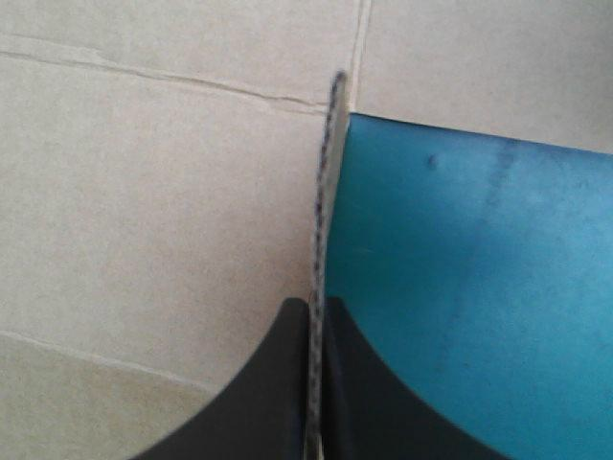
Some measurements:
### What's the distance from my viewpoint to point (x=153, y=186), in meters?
Depth: 0.17 metres.

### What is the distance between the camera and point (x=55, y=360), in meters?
That's 0.19 metres.

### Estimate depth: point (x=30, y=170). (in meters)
Its depth is about 0.18 metres.

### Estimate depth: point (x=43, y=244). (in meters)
Estimated at 0.18 metres.

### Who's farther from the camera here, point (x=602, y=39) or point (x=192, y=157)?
That's point (x=192, y=157).

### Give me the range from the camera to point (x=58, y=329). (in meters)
It's roughly 0.19 metres from the lens.

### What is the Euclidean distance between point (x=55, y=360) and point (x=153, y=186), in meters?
Straight line: 0.08 metres.

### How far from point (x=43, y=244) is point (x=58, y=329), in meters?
I'd say 0.03 metres.

